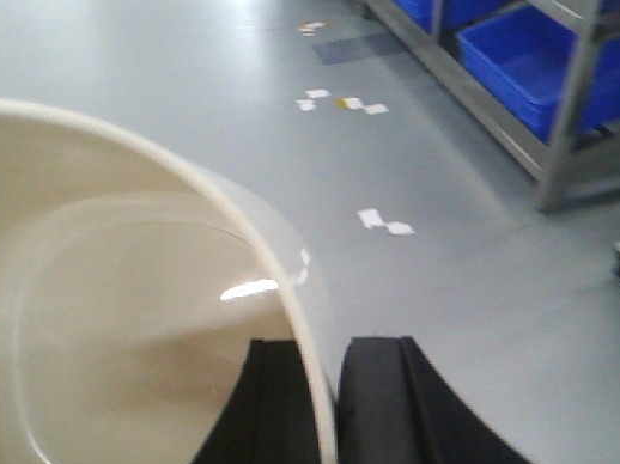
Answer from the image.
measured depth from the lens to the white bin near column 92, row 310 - 0.6 ft
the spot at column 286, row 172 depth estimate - 5.5 ft
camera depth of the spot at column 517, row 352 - 4.0 ft
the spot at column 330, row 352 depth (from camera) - 0.4 ft
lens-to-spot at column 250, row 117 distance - 6.1 ft
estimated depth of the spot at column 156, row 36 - 7.7 ft
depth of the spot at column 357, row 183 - 5.3 ft
